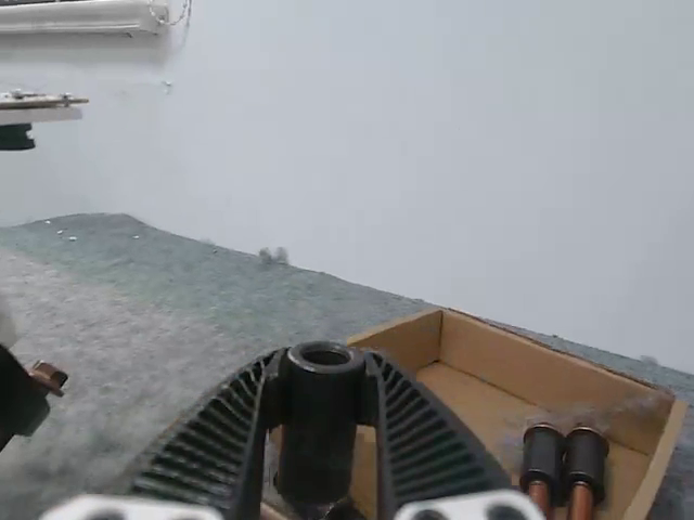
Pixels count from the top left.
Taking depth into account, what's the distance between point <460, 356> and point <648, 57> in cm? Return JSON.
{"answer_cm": 24.8}

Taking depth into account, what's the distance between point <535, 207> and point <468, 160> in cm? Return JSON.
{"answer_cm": 6.8}

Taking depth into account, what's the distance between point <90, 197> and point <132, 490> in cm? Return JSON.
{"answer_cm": 72.3}

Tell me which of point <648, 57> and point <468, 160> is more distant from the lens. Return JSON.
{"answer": "point <468, 160>"}

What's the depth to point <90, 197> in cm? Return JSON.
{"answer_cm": 69.7}

